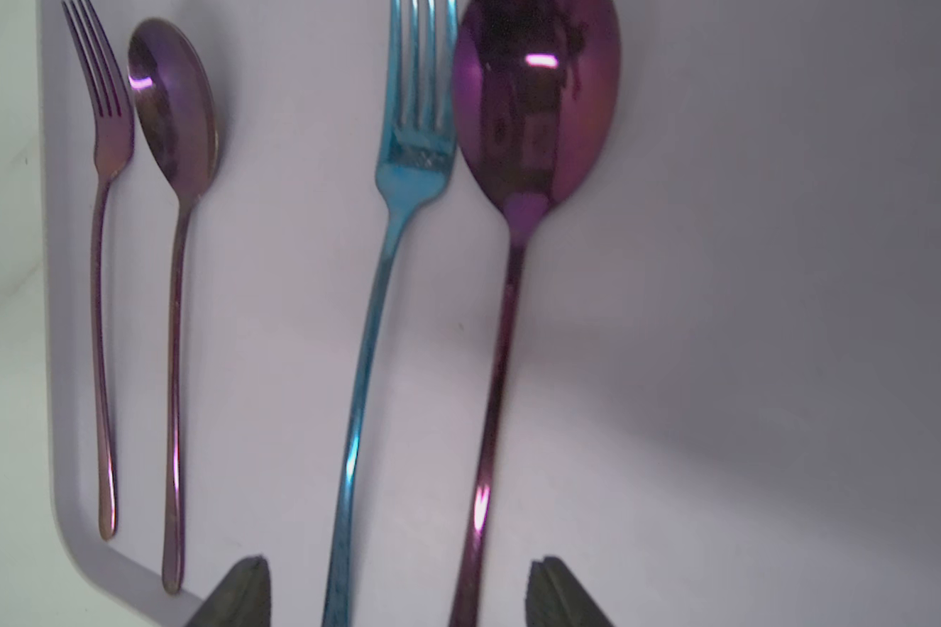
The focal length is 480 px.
**Someone behind the camera is looking at the blue fork at (377,298). Which way should they turn their head to see the magenta spoon at (537,84), left or right?**
Right

**If a flashlight at the magenta spoon at (537,84) were aimed straight at the blue fork at (377,298), which way across the photo would its beam point, right or left?**
Left

